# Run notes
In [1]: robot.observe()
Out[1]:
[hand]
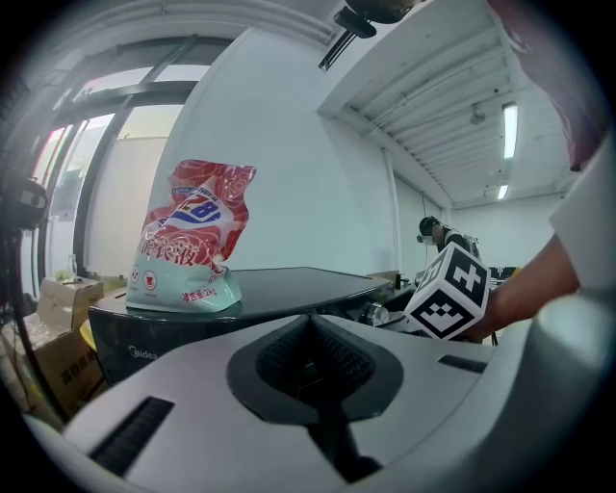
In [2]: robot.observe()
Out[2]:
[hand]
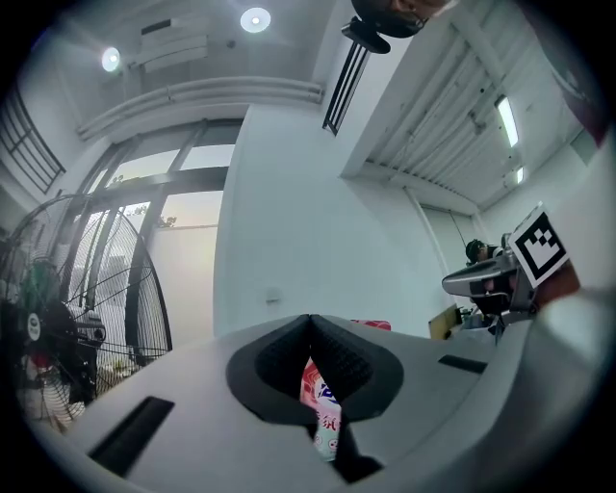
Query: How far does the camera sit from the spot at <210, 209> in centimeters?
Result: 142.3
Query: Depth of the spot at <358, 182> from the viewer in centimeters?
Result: 162.1
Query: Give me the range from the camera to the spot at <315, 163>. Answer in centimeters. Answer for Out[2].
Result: 157.4
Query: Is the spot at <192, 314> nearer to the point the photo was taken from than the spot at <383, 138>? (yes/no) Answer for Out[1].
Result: yes
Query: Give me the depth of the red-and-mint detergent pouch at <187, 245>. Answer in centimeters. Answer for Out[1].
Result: 14.9
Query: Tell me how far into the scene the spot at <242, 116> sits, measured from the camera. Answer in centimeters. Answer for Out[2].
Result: 227.7
